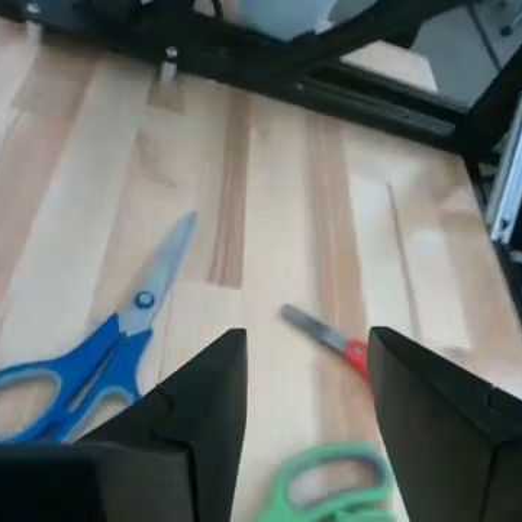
**wrist view, fingers at the green scissors at (329, 486), up or down?**
Down, in its own frame.

**What is the lateral distance, with direction, from the gripper tips to the blue scissors at (73, 383)?**
It's 4.3 inches to the left.

**Compared with the jaws, is the green scissors at (329, 486) on the left or the right?**
The answer is right.

**How far in front of the end effector tip, along its axis, is the green scissors at (329, 486)?**
Approximately 4.0 inches.

**How much reach is still needed along the approach axis to get level with the blue scissors at (73, 383)?**
4.0 inches in the pointing direction.

